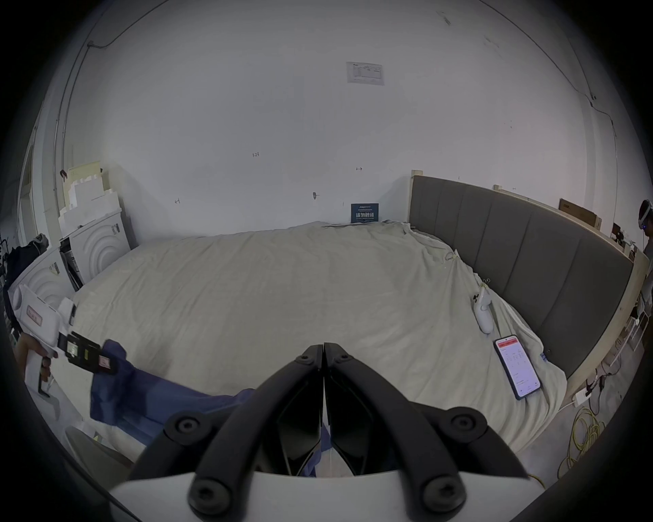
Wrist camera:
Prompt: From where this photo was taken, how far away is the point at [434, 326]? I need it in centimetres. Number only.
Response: 39.4

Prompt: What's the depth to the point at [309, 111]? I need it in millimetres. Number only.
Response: 890

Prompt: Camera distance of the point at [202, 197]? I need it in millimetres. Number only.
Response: 1065

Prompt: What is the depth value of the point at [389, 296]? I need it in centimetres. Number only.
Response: 50.2

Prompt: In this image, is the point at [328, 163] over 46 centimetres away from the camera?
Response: Yes

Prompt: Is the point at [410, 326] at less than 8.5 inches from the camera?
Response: No

